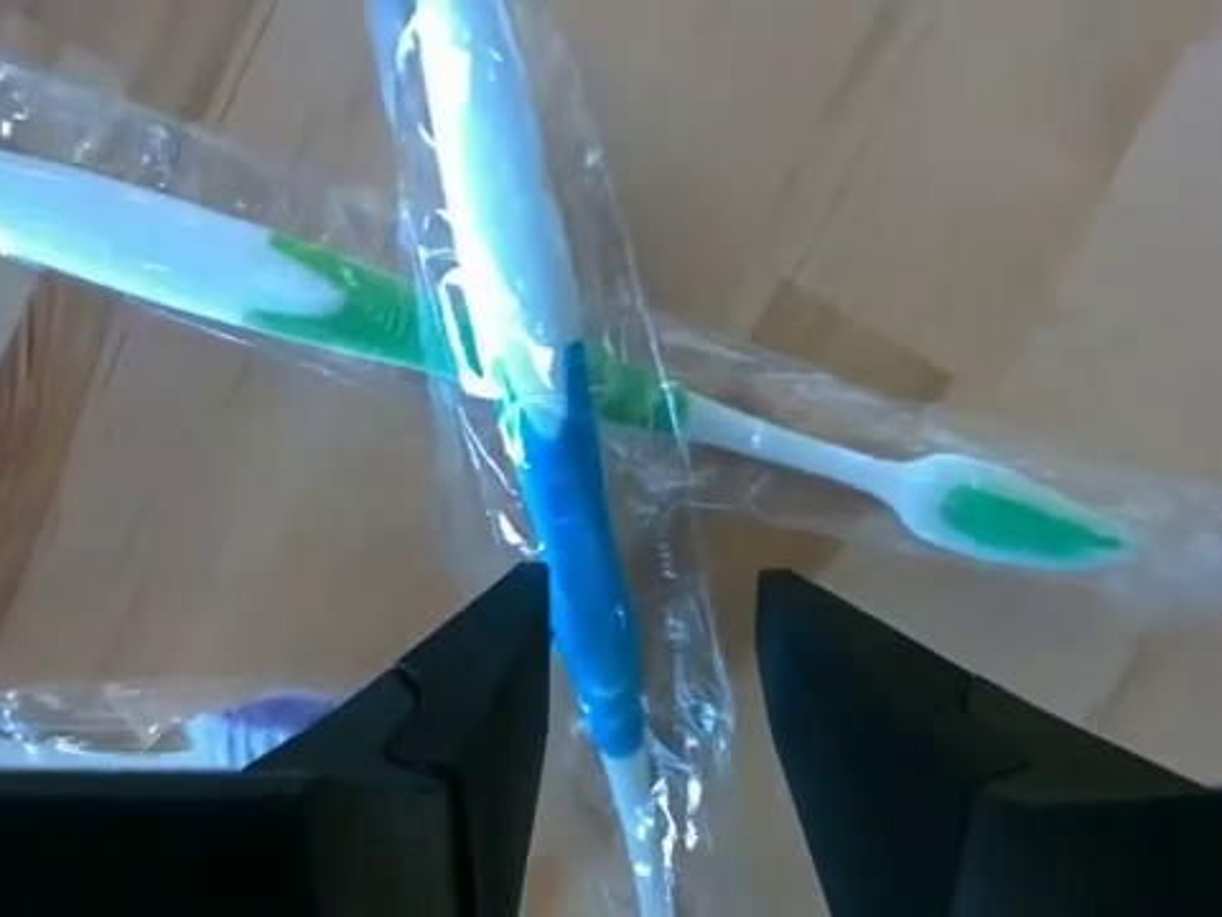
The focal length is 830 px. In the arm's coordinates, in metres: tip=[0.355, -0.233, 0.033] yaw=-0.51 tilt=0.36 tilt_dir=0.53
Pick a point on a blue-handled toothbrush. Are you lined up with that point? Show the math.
Blue-handled toothbrush: pixel (566, 485)
Going straight down, the gripper lands at: (641, 603)
Error right in the picture ≈ -0.011 m
Error up in the picture ≈ 0.017 m
Picture right, in the arm's axes = (cos(yaw), sin(yaw)) = (cos(-0.51), sin(-0.51)) = (0.873, -0.488)
Picture up, in the arm's axes = (-sin(yaw), cos(yaw)) = (0.488, 0.873)
Move = error right · picture right + error up · picture up = -0.011 · (0.873, -0.488) + 0.017 · (0.488, 0.873) = (-0.001, 0.020) m
Target = tip + move = (0.355, -0.233) + (-0.001, 0.020) = (0.354, -0.213) m
Length of the move = √((-0.001)² + 0.020²) = 0.02002 m
Lined up (within 0.02 m)? 0.02002 ≥ 0.02, so no
